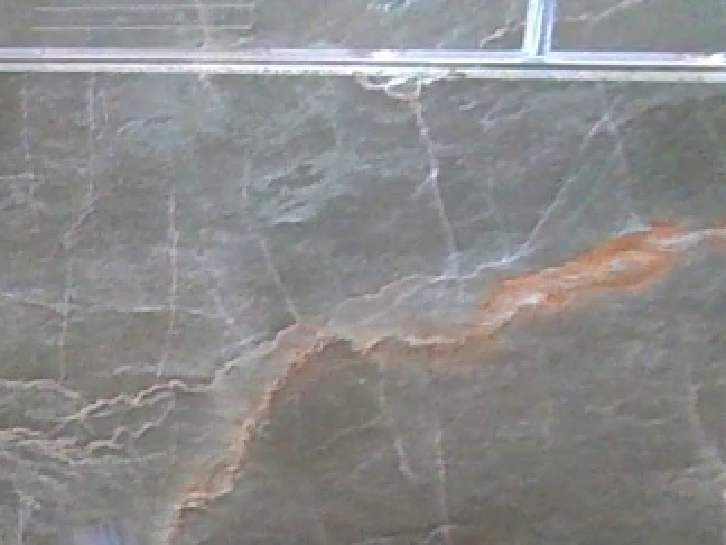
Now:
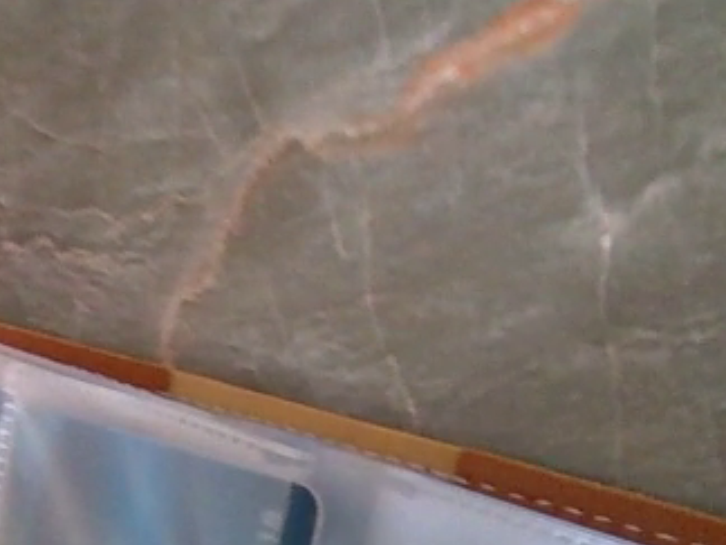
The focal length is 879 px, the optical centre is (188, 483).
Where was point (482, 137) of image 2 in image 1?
[577, 370]
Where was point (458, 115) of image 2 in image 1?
[546, 342]
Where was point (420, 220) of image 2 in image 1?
[505, 448]
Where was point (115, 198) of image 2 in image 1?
[83, 373]
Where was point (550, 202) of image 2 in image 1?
[660, 447]
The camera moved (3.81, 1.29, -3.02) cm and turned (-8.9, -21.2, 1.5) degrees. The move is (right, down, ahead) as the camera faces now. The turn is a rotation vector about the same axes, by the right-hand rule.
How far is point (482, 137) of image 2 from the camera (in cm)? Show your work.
Same point in image 1: (577, 370)
Lens distortion: small
Without the rotation = (577, 370) rotated by (8.9, 21.2, -1.5) degrees = (1093, 149)
Shift in x = 1093 - 482 = 611 px
Pixels from centre = 1093 - 188 = 905 px
Depth = (focal length · move right - pixels from centre · move ahead) / shift = (879 · 3.81 - 905 · (-3.02)) / 611 = (3348.99 - (-2733.1)) / 611 = 6082.09 / 611 = 10.0 cm
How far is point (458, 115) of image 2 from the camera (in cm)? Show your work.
Same point in image 1: (546, 342)
Lens distortion: small
Without the rotation = (546, 342) rotated by (8.9, 21.2, -1.5) degrees = (1043, 116)
Shift in x = 1043 - 458 = 585 px
Pixels from centre = 1043 - 188 = 855 px
Depth = (focal length · move right - pixels from centre · move ahead) / shift = (879 · 3.81 - 855 · (-3.02)) / 585 = (3348.99 - (-2582.1)) / 585 = 5931.09 / 585 = 10.1 cm
